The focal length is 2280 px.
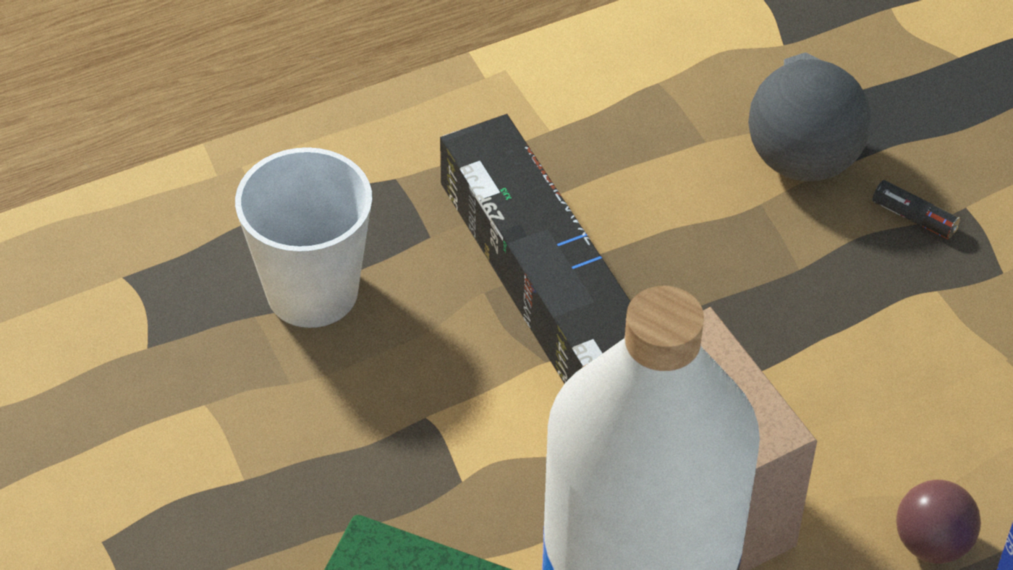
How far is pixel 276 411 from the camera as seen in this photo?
123.7cm

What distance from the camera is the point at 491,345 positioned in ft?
4.155

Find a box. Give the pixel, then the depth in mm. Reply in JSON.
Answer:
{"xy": [533, 243], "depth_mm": 1258}

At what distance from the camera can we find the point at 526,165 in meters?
1.294

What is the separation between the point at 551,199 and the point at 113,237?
0.835 ft

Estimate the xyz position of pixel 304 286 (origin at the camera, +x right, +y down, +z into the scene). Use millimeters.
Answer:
(-109, 1, 1235)

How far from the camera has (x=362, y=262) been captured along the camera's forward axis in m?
1.260

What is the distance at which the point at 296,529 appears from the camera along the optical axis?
1.190 metres

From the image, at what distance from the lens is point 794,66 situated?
4.302 feet

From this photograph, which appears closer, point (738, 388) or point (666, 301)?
point (666, 301)

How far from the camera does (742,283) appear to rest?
4.251 ft

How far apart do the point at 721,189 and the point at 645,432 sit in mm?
456

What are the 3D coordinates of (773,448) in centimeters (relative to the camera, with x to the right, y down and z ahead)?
(13.0, 7.9, 110.7)

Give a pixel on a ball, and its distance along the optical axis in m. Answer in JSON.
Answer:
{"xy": [938, 521], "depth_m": 1.150}

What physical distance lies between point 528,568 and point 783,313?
0.725 feet

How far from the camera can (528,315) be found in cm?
126.7

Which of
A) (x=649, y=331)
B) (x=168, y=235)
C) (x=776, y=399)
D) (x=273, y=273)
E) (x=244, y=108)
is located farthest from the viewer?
(x=244, y=108)

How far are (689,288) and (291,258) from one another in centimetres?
23.3

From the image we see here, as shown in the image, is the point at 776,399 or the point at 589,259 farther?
the point at 589,259
